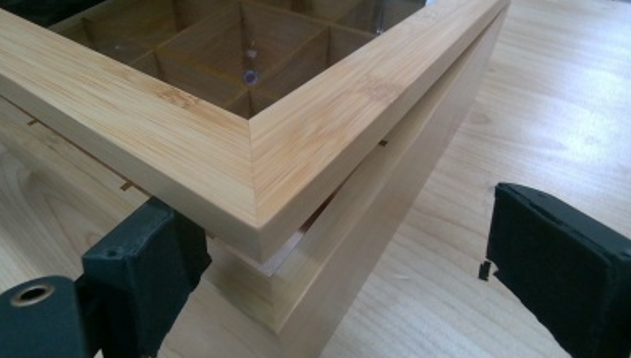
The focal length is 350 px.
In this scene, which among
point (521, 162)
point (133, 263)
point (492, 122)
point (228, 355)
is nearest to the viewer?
point (133, 263)

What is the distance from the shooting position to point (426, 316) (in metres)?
0.167

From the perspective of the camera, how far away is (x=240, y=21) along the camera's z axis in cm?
23.5

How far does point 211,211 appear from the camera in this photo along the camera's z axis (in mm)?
72

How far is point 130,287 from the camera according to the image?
0.198 feet

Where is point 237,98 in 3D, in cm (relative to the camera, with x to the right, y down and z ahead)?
(-3.6, -3.7, 16.1)

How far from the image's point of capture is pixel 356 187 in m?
0.109

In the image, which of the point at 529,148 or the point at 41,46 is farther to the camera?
the point at 529,148

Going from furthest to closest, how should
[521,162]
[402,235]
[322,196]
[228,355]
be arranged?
[521,162] > [402,235] > [228,355] > [322,196]

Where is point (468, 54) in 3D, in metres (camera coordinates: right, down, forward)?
(0.075, -0.061, 0.171)

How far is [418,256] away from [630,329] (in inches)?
4.99

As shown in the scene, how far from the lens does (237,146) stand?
8.1 cm

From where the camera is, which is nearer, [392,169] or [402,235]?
[392,169]

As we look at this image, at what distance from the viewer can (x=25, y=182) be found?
0.778 feet

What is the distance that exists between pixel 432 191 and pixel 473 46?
0.276 ft

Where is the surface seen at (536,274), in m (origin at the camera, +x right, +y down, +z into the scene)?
(0.048, 0.021, 0.076)

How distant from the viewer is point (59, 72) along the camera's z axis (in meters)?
0.099

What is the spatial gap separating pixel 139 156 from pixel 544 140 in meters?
0.251

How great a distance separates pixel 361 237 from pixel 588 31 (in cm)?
34.6

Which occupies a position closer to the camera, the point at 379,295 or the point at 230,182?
the point at 230,182

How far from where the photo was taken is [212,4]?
0.241m

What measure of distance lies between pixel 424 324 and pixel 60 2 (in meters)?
0.284

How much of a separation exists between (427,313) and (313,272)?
0.336ft
